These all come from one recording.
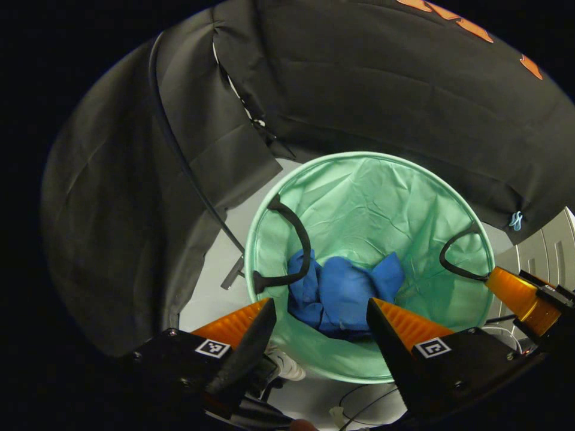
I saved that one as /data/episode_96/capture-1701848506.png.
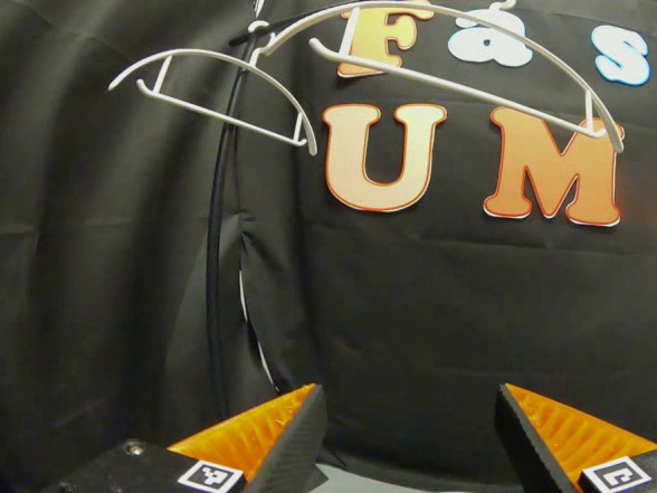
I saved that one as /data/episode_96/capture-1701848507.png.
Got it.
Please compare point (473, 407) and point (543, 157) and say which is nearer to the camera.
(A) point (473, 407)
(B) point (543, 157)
(B)

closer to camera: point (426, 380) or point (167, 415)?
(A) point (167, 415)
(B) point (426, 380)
(A)

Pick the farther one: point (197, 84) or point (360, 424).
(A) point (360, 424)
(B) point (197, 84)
(A)

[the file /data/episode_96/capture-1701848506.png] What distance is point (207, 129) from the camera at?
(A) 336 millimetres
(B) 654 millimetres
(B)

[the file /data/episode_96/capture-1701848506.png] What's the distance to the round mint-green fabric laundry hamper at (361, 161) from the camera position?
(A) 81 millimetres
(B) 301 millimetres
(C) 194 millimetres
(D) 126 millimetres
(B)

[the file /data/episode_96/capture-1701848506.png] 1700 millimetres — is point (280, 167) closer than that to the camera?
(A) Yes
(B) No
(A)

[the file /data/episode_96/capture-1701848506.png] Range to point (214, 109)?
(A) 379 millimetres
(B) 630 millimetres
(B)

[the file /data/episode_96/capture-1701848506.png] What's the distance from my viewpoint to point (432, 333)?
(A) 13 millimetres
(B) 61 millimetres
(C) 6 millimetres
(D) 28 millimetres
(B)

